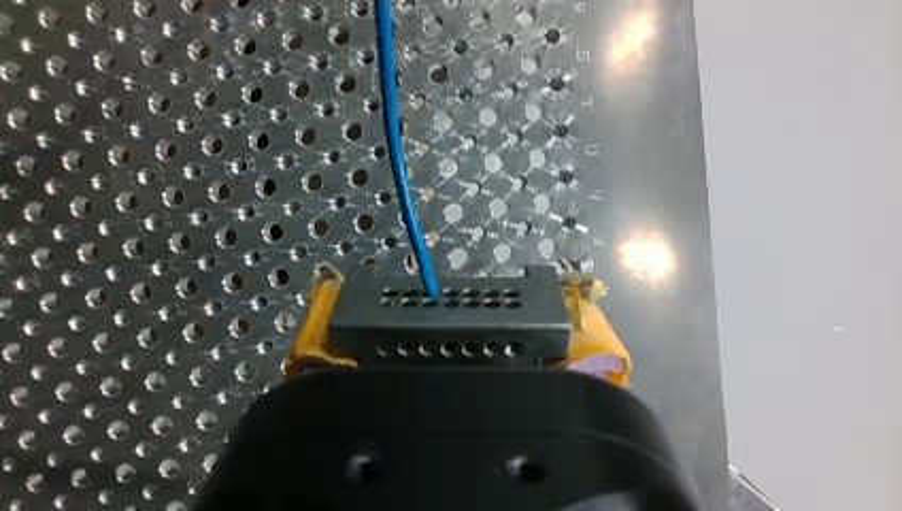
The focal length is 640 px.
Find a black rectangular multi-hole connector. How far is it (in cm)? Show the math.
Location: (496, 320)
Edge pixels: (332, 316), (566, 316)
Span in the image = 566 − 332 = 234 px
Actual span ≈ 4.1 cm
Distance = focal length × actual span / span in the image = 640 × 4.1 / 234 = 11.2 cm
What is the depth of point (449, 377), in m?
0.086
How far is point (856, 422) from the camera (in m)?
0.311
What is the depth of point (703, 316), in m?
0.302
